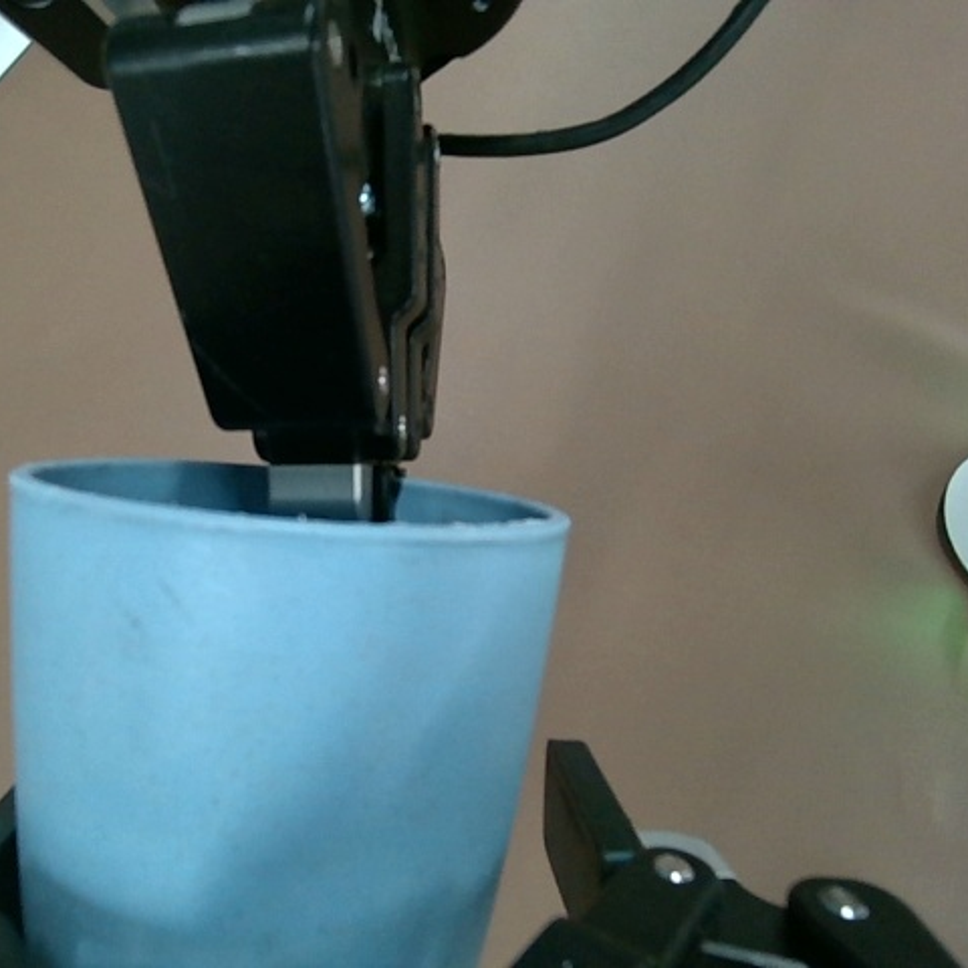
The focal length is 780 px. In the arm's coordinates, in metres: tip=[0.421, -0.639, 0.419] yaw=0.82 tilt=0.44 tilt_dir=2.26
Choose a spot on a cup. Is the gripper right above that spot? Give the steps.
Cup: pixel (267, 729)
Going straight down, the gripper lands at: (322, 788)
Gap right in the image ~ -0.005 m
Gap up in the image ~ 0.008 m
Image right, in the arm's axes = (cos(yaw), sin(yaw)) = (cos(0.82), sin(0.82)) = (0.682, 0.731)
Image up, in the arm's axes = (-sin(yaw), cos(yaw)) = (-0.731, 0.682)
Move = gap right * image right + gap up * image up = -0.005 * (0.682, 0.731) + 0.008 * (-0.731, 0.682) = (-0.009, 0.002) m
Target = tip + move = (0.421, -0.639) + (-0.009, 0.002) = (0.412, -0.637) m
Distance to move = sqrt((-0.009)**2 + 0.002**2) = 0.009 m
Lined up (within 0.02 m)? 0.009 < 0.02, so yes
